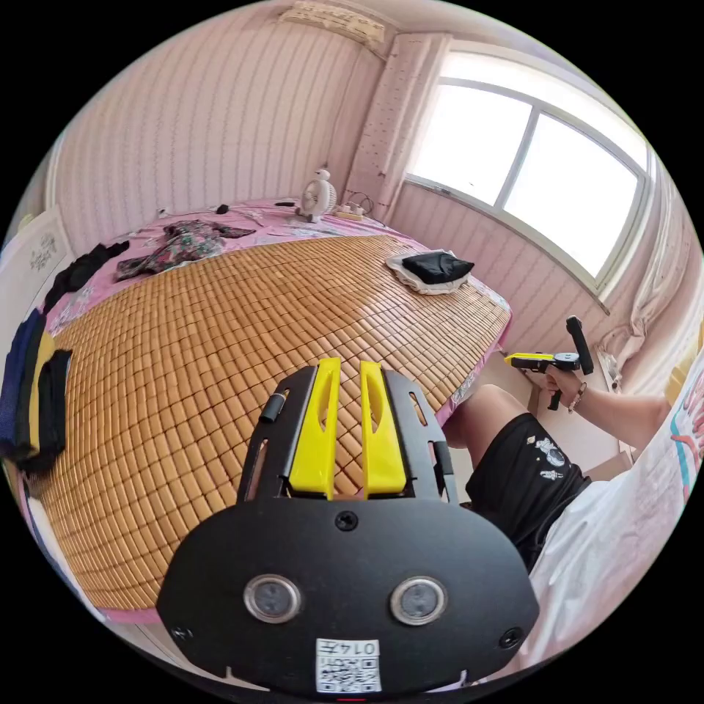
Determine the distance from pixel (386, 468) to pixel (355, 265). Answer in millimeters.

808 millimeters

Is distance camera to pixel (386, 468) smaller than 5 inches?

yep

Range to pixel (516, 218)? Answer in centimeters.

112.4 centimeters

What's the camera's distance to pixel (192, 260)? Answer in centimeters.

59.5 centimeters

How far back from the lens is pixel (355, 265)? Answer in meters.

0.765 meters

